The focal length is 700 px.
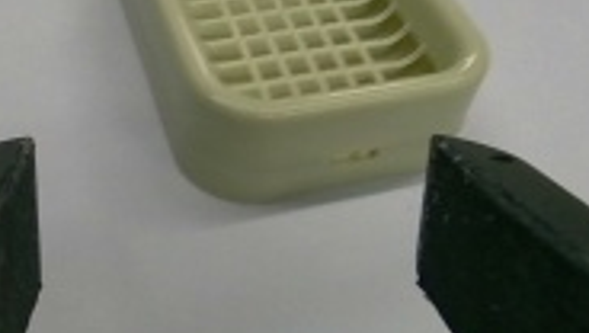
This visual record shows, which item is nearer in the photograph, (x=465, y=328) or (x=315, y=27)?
(x=465, y=328)

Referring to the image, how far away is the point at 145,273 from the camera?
0.17 m

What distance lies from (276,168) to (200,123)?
0.077 ft

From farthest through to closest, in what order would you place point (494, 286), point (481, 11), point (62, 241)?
point (481, 11) > point (62, 241) > point (494, 286)

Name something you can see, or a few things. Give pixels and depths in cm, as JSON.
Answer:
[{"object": "dish", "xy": [296, 30], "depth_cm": 21.8}]

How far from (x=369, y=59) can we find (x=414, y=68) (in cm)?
1.3

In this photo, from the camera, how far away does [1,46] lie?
0.714 ft

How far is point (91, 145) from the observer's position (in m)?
0.20

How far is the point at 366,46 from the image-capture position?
0.715 feet

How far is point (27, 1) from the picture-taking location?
234 millimetres

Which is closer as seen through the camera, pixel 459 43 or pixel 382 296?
pixel 382 296

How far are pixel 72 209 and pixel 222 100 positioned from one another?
51mm

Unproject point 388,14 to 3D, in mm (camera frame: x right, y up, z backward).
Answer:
(28, 48, -226)

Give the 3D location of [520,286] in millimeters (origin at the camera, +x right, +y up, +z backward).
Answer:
(26, -14, -88)

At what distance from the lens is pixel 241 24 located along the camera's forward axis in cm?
21.9

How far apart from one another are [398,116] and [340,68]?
0.105ft

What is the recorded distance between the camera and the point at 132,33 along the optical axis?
9.10 inches

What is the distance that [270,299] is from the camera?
0.18m
